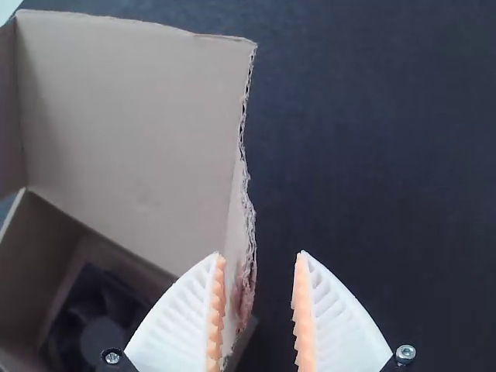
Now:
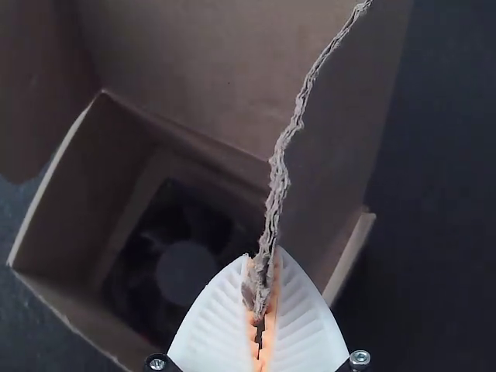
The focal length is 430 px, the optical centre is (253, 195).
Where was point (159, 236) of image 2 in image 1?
[83, 312]
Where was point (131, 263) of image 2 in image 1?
[64, 334]
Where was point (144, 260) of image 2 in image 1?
[74, 332]
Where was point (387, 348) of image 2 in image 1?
out of view
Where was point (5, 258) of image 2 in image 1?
out of view
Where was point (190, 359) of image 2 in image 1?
on the gripper
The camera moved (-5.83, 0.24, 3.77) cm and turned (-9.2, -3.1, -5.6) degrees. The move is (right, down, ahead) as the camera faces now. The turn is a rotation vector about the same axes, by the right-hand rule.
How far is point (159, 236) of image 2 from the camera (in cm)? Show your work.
Same point in image 1: (83, 312)
Lens distortion: too large to triangulate
Estimated depth ≈ 26.6 cm
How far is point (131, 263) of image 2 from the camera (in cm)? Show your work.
Same point in image 1: (64, 334)
Lens distortion: too large to triangulate
Estimated depth ≈ 26.3 cm
